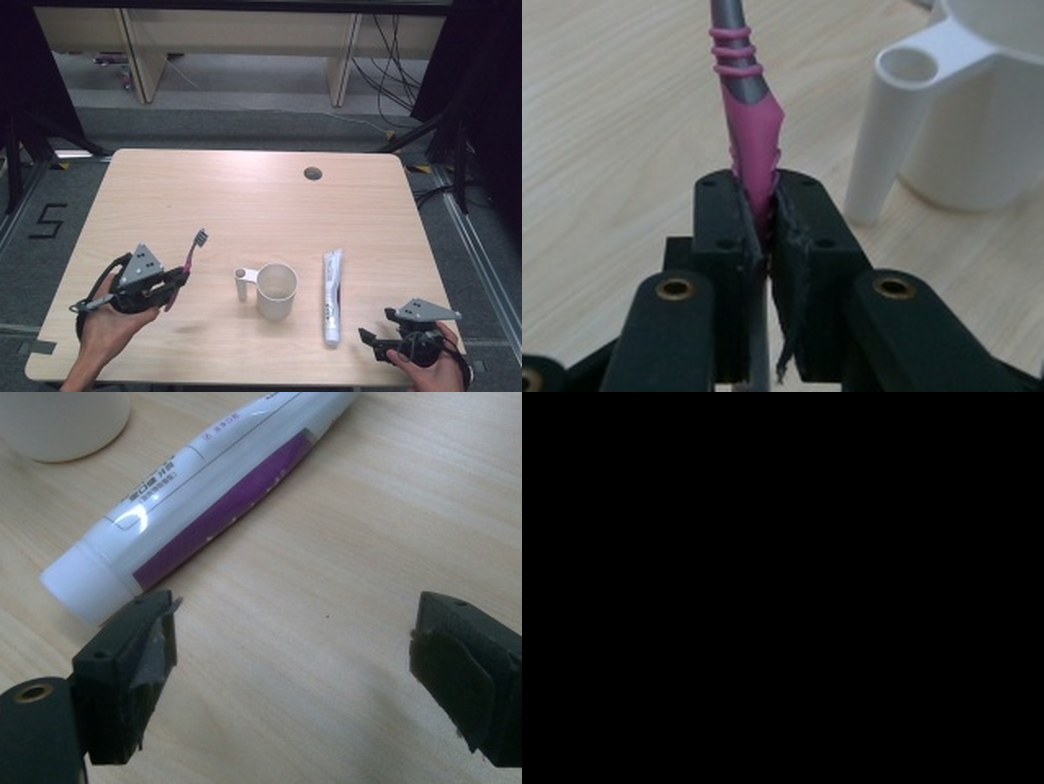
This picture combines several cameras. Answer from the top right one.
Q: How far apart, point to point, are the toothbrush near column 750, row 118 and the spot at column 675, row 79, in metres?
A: 0.232 m
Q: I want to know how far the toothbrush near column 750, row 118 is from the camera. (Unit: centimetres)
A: 9.0 cm
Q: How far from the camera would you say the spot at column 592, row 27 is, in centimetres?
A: 33.0 cm
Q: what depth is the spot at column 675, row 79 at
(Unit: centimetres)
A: 30.6 cm
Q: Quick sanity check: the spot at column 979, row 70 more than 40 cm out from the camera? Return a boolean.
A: False
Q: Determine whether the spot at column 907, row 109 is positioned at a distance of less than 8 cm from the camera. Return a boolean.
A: False
